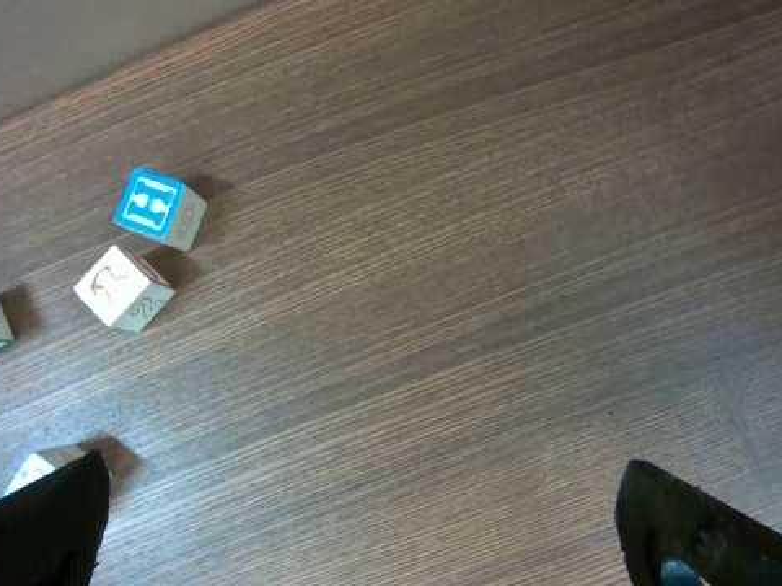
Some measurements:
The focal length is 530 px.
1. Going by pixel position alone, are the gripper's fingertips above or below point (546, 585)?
above
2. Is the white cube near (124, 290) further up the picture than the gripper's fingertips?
yes
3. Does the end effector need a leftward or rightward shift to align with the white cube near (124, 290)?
left
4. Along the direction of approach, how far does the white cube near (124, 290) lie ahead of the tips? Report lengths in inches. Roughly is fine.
6
